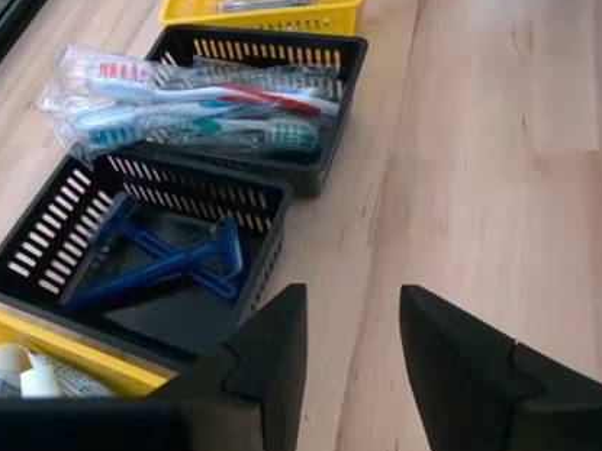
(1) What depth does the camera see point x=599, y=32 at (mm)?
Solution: 349 mm
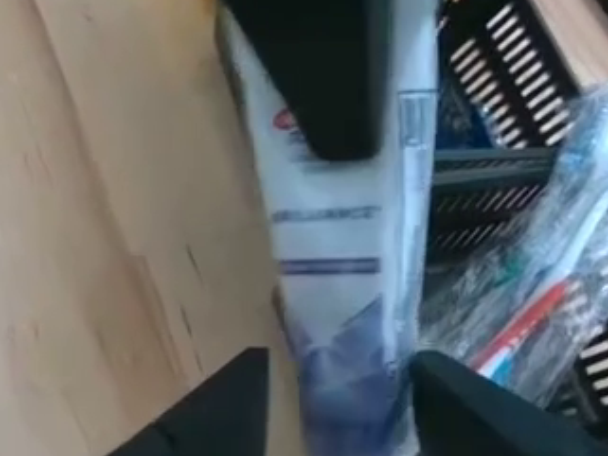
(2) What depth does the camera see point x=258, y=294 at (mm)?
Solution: 219 mm
